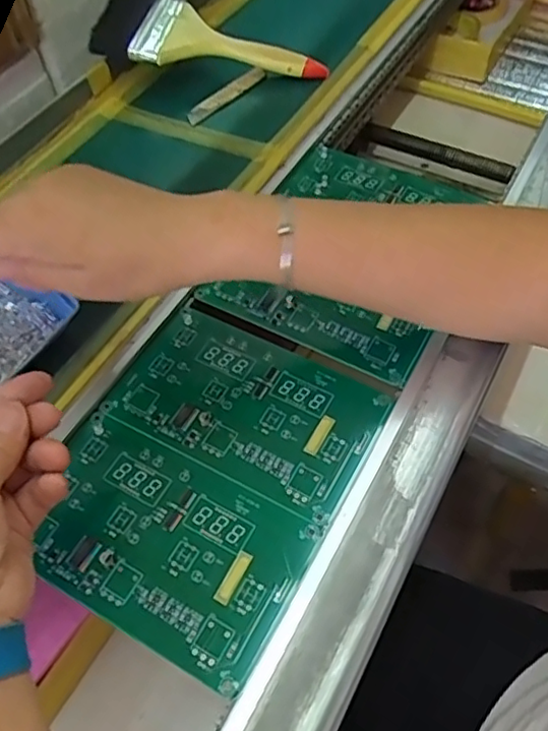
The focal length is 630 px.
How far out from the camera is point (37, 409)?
1.068ft

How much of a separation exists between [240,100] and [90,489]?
42.2 cm

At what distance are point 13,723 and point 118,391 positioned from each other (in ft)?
0.736

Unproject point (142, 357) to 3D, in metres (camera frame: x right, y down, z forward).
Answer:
(-0.093, -0.006, 0.448)

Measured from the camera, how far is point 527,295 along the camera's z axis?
36.0cm

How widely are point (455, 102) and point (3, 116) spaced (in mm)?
553

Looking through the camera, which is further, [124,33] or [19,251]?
[124,33]

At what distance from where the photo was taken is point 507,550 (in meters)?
0.881

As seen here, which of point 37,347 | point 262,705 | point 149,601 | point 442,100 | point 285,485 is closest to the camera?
point 262,705

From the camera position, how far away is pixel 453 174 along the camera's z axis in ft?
2.239

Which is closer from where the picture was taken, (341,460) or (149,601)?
(149,601)

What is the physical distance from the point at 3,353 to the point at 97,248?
13.7cm

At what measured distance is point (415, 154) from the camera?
0.720m

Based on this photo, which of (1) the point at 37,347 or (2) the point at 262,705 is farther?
(1) the point at 37,347

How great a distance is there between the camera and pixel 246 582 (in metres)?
0.351

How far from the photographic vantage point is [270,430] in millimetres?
406

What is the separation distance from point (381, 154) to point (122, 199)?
45.0 cm

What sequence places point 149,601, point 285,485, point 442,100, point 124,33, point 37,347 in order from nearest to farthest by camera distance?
point 149,601 < point 285,485 < point 37,347 < point 124,33 < point 442,100

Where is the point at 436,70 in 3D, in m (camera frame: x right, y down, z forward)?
(0.220, -0.399, 0.847)

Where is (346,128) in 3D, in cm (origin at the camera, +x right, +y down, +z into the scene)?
(7.4, -24.4, 64.4)

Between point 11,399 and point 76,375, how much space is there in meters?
0.101

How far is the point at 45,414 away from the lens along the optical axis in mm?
325

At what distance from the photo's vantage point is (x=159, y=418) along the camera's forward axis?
0.415 metres
